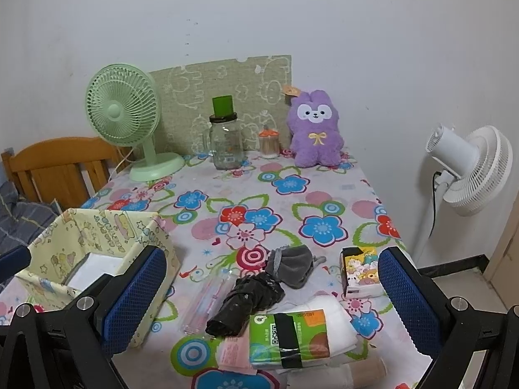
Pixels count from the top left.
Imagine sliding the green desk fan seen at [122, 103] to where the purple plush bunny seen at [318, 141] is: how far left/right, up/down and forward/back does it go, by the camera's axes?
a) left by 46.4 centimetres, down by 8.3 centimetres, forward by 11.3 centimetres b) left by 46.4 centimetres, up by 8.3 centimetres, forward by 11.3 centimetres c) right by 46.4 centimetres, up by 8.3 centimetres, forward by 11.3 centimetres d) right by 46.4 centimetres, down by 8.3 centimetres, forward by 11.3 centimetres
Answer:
d) right by 46.4 centimetres, down by 8.3 centimetres, forward by 11.3 centimetres
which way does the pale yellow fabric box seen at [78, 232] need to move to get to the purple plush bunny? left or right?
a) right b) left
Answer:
a) right
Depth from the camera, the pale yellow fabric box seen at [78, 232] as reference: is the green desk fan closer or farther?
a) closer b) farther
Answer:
b) farther
